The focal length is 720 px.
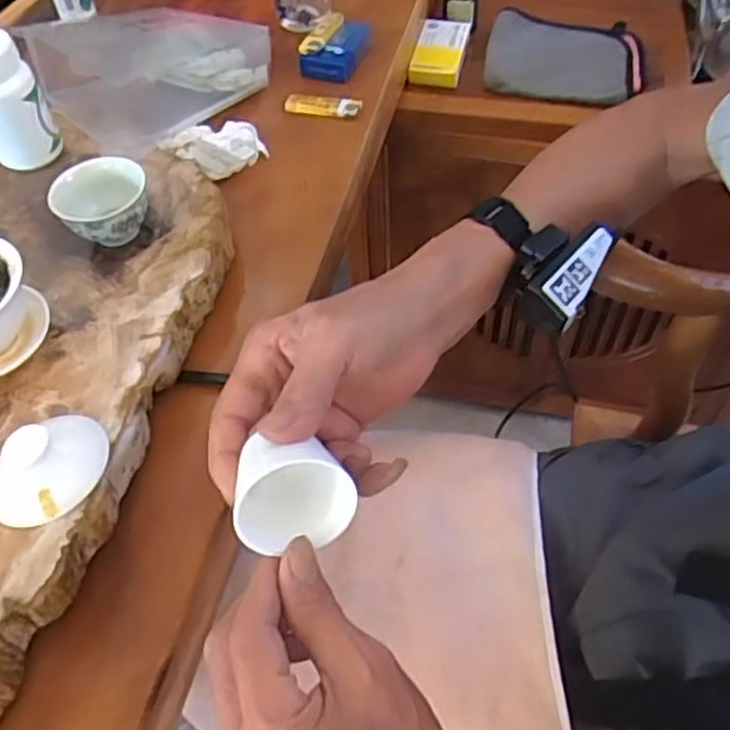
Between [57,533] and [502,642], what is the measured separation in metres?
0.317

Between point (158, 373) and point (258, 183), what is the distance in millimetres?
256

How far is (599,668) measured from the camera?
20.46 inches

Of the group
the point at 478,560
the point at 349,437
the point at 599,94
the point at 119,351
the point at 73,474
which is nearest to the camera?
the point at 349,437

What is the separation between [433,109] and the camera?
2.801 ft

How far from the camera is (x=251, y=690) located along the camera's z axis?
0.283 meters

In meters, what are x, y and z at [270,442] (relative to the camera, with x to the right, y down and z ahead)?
(-0.042, 0.034, 0.317)

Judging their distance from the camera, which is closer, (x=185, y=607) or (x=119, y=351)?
(x=185, y=607)

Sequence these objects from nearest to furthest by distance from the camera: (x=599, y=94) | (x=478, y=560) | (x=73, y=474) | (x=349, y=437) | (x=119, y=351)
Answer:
(x=349, y=437)
(x=73, y=474)
(x=119, y=351)
(x=478, y=560)
(x=599, y=94)

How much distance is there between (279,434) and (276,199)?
0.391 m

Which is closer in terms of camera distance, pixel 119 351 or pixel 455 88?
pixel 119 351

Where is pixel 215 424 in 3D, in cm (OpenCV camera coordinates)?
(-7.3, 2.9, 35.1)

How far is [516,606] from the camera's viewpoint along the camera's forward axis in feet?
1.764

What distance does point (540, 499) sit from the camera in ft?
1.893

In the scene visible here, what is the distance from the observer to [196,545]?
0.460 meters

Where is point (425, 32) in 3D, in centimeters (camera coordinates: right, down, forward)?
(7.7, -42.6, 91.5)

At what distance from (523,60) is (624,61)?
12.8 centimetres

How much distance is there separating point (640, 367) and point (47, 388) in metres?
0.923

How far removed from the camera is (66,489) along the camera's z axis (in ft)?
1.403

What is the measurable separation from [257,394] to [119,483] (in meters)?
0.157

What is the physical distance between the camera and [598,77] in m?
0.871

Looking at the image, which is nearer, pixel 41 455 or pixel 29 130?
pixel 41 455

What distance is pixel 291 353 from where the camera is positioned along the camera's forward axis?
363mm
